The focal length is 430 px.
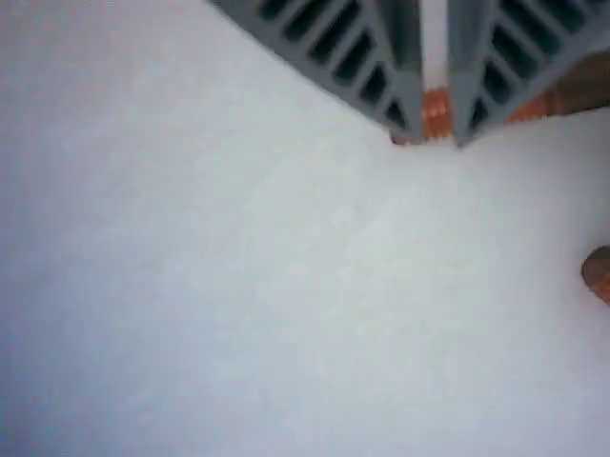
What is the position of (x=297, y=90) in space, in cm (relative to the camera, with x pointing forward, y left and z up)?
(23.0, 0.4, 7.4)

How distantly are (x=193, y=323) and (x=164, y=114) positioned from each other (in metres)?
0.119

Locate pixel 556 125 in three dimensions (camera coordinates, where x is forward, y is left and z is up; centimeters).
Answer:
(19.9, -11.6, 4.8)

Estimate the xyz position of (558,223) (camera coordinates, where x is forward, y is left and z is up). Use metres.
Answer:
(0.179, -0.105, 0.002)

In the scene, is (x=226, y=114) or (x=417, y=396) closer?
(x=417, y=396)

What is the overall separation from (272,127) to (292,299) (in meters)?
0.093

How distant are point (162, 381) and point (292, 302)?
60mm

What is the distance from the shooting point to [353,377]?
16.3 cm

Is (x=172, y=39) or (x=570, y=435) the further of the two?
(x=172, y=39)

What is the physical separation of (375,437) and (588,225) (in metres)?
0.121

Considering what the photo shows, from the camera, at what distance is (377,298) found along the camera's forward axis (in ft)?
0.576

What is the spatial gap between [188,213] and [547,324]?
16.0 cm

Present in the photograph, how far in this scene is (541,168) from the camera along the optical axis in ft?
0.627

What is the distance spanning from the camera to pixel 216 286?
0.616ft

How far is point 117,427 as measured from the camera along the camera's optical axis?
0.546ft

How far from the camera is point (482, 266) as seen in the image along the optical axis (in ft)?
0.576

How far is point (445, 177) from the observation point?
19.7 cm

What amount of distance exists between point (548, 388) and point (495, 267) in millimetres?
48

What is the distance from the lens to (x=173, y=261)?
0.642ft

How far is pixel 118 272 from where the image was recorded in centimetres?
19.7
